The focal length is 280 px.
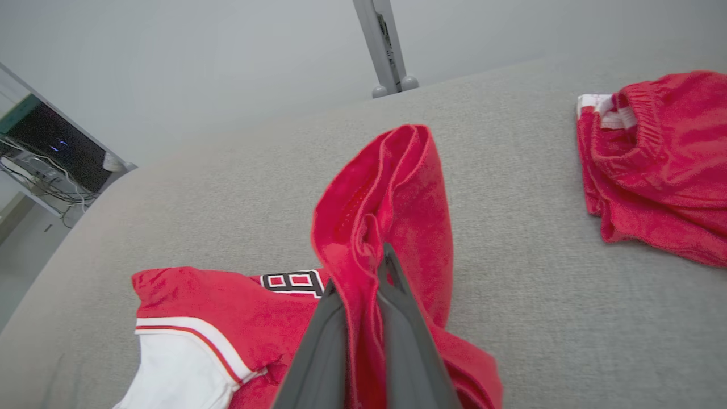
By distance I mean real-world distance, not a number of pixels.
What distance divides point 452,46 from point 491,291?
0.55 metres

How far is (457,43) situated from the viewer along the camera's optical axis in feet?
1.87

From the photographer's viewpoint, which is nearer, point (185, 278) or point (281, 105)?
point (185, 278)

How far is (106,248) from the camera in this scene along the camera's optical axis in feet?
1.43

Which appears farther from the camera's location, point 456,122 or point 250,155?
point 250,155

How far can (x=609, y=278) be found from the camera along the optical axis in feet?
0.59

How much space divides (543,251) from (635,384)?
8.8 centimetres

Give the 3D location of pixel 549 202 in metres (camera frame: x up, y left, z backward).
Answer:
(0.001, -0.148, -0.221)

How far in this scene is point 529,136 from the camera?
0.874 feet

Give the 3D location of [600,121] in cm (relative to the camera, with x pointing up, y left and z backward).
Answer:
(7.0, -20.0, -23.1)

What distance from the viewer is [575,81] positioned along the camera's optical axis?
0.30 m

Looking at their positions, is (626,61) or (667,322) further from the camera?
(626,61)

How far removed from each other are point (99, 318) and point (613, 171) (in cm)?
54.2

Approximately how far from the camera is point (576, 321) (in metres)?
0.17

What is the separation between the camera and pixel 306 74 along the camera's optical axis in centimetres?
65.9

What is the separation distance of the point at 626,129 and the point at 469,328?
201mm

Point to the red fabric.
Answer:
(391, 192)

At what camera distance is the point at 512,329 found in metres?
0.18
